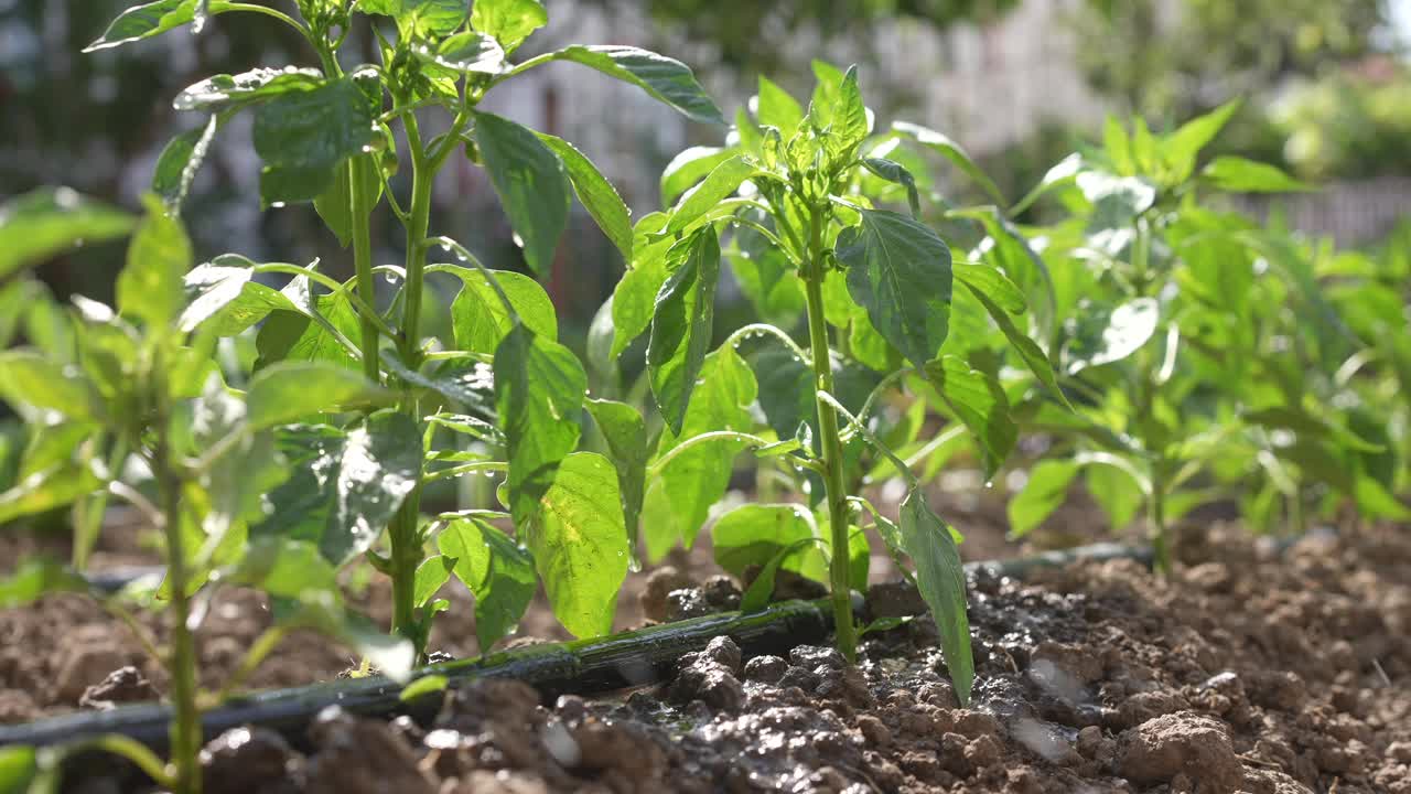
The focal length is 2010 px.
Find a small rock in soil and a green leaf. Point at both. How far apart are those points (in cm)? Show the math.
Small rock in soil: at (1180, 752), depth ≈ 89.0 cm
Green leaf: at (941, 587), depth ≈ 88.5 cm
Difference in the image plane ≈ 12.9 cm
Depth difference = 89.0 - 88.5 = 0.5 cm
Distance = √(difference in the image plane² + depth difference²) = √(12.9² + 0.5²) = 12.9 cm
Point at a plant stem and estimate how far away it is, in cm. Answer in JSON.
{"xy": [408, 346], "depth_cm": 87.3}
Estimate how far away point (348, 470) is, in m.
0.786
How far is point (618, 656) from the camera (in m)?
0.913
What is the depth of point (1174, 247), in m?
1.269
